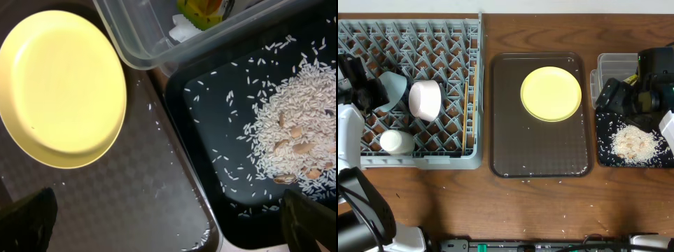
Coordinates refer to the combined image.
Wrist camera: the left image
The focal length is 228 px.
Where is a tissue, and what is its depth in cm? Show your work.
Position in the image: (184, 28)
Edge pixels: (174, 39), (190, 21)
Size in the image = sqrt((190 - 174)^2 + (39 - 21)^2) = 24 px
Physical size: about 2.0 cm
Distance from the camera = focal length * physical size / size in the image = 228 * 2.0 / 24 = 19.0 cm
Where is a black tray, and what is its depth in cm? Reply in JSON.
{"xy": [196, 120], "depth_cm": 24.8}
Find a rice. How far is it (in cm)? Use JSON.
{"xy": [307, 133], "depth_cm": 22.0}
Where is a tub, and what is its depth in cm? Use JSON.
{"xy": [118, 35], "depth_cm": 15.5}
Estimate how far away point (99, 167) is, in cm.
29.2
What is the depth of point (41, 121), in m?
0.30
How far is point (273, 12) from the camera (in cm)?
20.7
